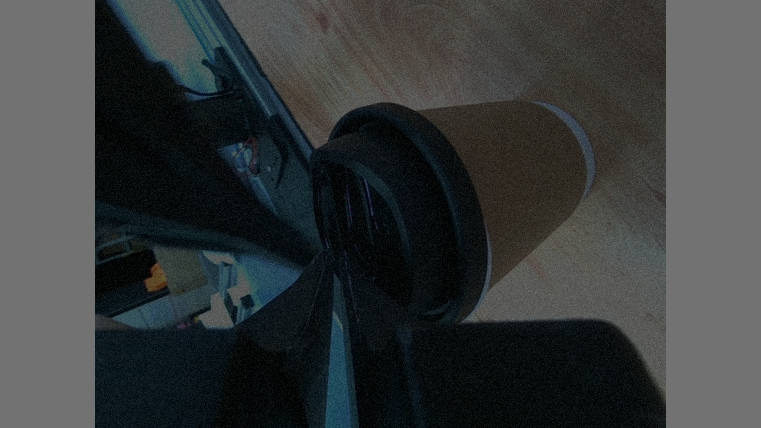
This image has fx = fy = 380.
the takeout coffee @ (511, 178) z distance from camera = 132 mm
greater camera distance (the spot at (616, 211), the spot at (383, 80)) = the spot at (383, 80)
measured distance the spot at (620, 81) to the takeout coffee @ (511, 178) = 72 mm
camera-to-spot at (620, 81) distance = 160 mm
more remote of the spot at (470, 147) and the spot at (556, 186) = the spot at (556, 186)
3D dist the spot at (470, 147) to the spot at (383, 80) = 161 mm
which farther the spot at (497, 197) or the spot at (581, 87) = the spot at (581, 87)
